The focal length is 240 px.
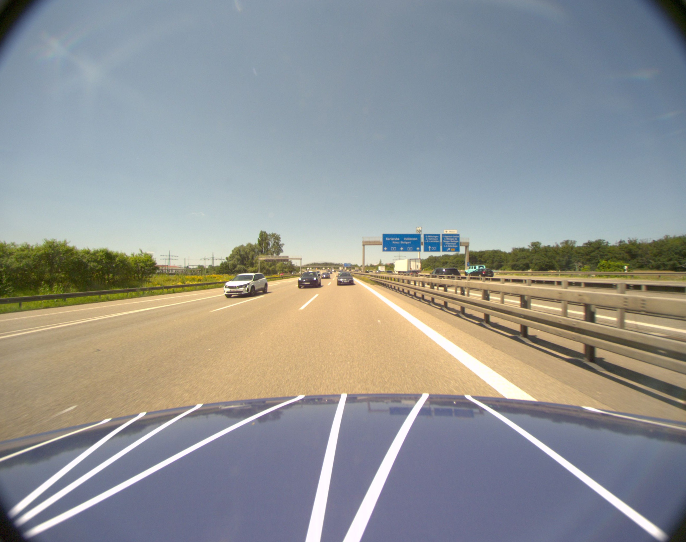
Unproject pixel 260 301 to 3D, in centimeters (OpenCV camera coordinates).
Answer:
(-496, 165, 1427)

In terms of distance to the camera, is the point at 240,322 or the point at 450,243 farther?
the point at 450,243

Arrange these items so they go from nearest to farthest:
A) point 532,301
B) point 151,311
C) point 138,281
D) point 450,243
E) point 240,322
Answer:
point 532,301
point 240,322
point 151,311
point 138,281
point 450,243

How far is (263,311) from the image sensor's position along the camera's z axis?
1055 centimetres

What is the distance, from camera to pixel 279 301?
45.2 feet

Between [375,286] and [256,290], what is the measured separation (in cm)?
1137

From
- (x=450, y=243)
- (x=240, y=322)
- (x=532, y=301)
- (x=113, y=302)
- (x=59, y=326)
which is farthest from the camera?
(x=450, y=243)

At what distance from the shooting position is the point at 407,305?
11.0 metres

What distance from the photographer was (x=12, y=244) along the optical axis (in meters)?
19.2

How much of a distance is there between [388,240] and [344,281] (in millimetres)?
33274

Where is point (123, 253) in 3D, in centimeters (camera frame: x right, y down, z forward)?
(-2099, -190, 2287)

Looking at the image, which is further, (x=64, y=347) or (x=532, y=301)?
(x=64, y=347)

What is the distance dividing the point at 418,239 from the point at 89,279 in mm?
53485

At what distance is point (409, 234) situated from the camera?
55870 mm

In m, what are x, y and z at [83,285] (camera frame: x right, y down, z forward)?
(-23.42, 1.04, 21.63)

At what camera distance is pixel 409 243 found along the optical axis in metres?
55.8

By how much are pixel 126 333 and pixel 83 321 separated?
14.3ft

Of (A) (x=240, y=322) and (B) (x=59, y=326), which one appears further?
(B) (x=59, y=326)

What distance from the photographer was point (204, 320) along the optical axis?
890 cm

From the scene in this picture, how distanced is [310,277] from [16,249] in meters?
22.8

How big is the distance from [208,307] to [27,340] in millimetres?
5996

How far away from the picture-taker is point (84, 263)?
65.1 ft

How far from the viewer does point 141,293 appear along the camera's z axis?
67.4 feet
